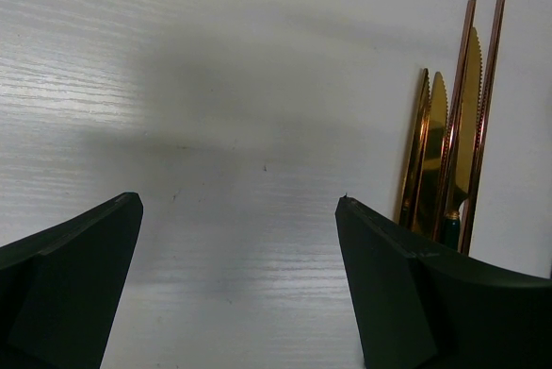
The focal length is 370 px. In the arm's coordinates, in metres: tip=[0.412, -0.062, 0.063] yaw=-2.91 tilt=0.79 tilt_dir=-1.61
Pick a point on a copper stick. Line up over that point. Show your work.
Copper stick: at (494, 42)
Spot straight below the gripper: (215, 182)
Offset right in the image ≈ 0.170 m
Offset up in the image ≈ 0.079 m
Image right, in the arm's axes = (cos(yaw), sin(yaw)) = (cos(-2.91), sin(-2.91)) = (-0.973, -0.230)
Image up, in the arm's axes = (-sin(yaw), cos(yaw)) = (0.230, -0.973)
Move = offset right · image right + offset up · image up = 0.170 · (-0.973, -0.230) + 0.079 · (0.230, -0.973) = (-0.147, -0.116) m
Target = tip + move = (0.412, -0.062) + (-0.147, -0.116) = (0.265, -0.178) m
Distance to move = √((-0.147)² + (-0.116)²) = 0.187 m
Lined up before moving (within 0.02 m)? 0.187 ≥ 0.02, so no
